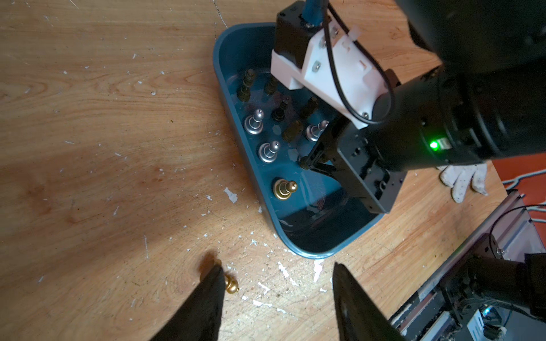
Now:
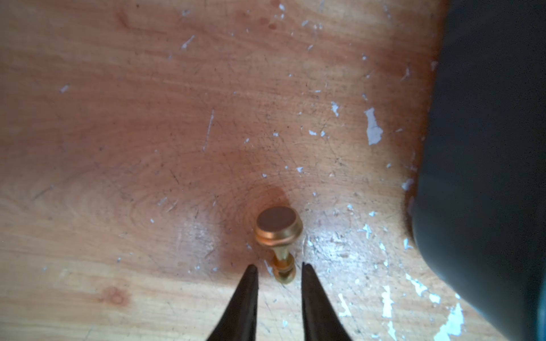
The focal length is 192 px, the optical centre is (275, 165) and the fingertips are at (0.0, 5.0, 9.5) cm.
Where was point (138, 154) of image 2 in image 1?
[107, 286]
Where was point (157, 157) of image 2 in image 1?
[120, 279]
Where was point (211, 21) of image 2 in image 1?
[125, 194]
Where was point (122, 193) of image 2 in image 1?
[104, 316]
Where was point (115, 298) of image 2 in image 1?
out of view
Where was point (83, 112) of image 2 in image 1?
[59, 285]
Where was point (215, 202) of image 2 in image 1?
[166, 281]
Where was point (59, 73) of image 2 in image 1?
[35, 272]
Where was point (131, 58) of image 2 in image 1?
[84, 237]
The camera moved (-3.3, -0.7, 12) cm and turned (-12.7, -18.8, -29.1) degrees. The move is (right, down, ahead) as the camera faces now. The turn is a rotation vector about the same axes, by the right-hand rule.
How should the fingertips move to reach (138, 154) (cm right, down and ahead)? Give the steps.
Match in image 1: (107, 286)
Lens distortion: small
Without the rotation = (107, 286) rotated by (12.7, 18.8, 29.1) degrees = (183, 160)
Shift in x = 183 - 138 = 45 px
Pixels from centre = 183 - 275 = -92 px
Depth = (focal length · move right - pixels from centre · move ahead) / shift = (192 · (-3.3) - (-92) · 12) / 45 = (-633.6 - (-1104)) / 45 = 470.4 / 45 = 10.5 cm
Right of the camera = (x - centre x) · depth / focal length = (138 - 275) · 10.5 / 192 = -7.5 cm
Down from the camera = (y - centre y) · depth / focal length = (154 - 165) · 10.5 / 192 = -0.6 cm
Offset = (right, down, depth) - fingertips = (-7.5, -0.6, 10.5) - (0.0, 5.0, 9.5) = (-7.5, -5.6, 1.0) cm
Would the fingertips close on that exact spot? no
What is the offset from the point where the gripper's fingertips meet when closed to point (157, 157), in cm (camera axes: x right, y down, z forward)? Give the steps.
Match in image 1: (120, 279)
Lens distortion: small
Without the rotation = (120, 279) rotated by (12.7, 18.8, 29.1) degrees = (191, 160)
Shift in x = 191 - 157 = 34 px
Pixels from centre = 191 - 275 = -84 px
Depth = (focal length · move right - pixels from centre · move ahead) / shift = (192 · (-3.3) - (-84) · 12) / 34 = (-633.6 - (-1008)) / 34 = 374.4 / 34 = 11.0 cm
Right of the camera = (x - centre x) · depth / focal length = (157 - 275) · 11.0 / 192 = -6.8 cm
Down from the camera = (y - centre y) · depth / focal length = (157 - 165) · 11.0 / 192 = -0.5 cm
Offset = (right, down, depth) - fingertips = (-6.8, -0.5, 11.0) - (0.0, 5.0, 9.5) = (-6.8, -5.5, 1.5) cm
Would the fingertips close on that exact spot? no
